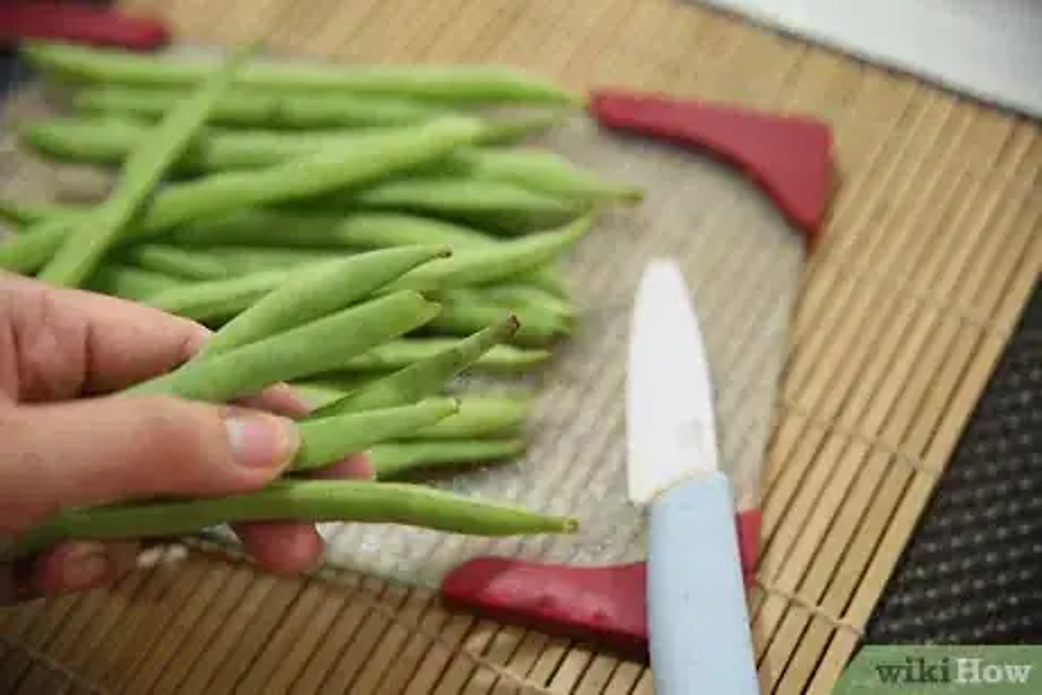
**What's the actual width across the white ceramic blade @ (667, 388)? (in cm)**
Approximately 2.5 centimetres.

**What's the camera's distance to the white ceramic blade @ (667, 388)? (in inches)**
The camera is 24.3 inches from the white ceramic blade @ (667, 388).

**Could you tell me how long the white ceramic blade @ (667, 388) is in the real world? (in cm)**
6.8 centimetres.

